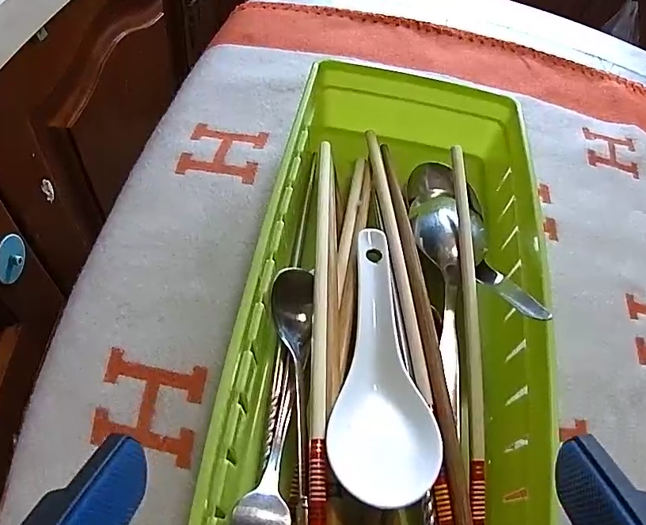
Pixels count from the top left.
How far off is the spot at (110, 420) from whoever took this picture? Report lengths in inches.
7.1 in
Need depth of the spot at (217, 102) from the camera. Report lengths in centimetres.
29.8 cm
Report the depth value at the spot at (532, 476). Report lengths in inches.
5.8 in
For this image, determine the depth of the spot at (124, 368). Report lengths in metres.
0.195 m
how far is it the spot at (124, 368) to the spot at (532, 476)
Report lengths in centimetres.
16.9 cm
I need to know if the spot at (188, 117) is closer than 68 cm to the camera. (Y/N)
Y
